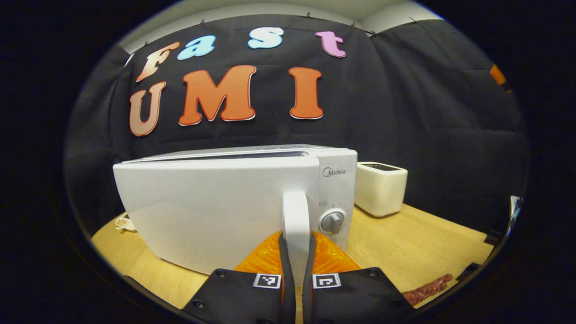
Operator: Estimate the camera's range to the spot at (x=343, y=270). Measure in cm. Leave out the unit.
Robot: 7.0
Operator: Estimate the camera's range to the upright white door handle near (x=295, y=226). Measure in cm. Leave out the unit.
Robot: 11.5
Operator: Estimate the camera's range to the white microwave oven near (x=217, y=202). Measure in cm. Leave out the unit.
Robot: 14.5
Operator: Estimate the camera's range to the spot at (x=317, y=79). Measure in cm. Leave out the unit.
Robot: 66.3
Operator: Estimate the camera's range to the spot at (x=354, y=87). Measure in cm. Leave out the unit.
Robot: 69.4
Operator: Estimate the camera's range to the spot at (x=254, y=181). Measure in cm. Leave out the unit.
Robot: 14.5
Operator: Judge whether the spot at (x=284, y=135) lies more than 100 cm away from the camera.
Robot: no
